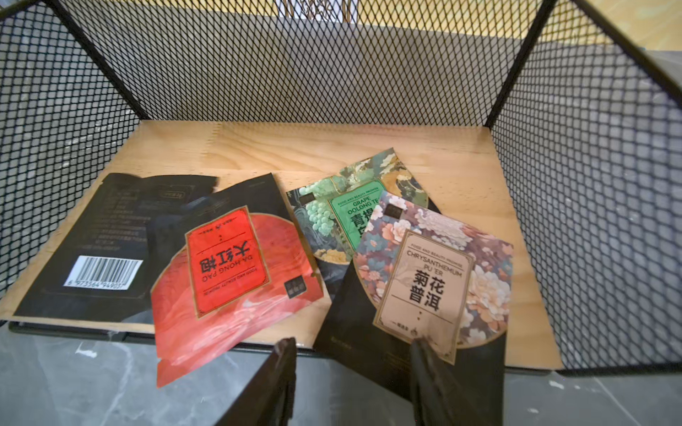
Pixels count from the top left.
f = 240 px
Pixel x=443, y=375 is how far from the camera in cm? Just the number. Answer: 7
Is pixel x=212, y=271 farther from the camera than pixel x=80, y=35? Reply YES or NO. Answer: NO
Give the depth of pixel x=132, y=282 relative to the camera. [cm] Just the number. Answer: 14
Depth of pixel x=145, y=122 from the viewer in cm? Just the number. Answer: 21
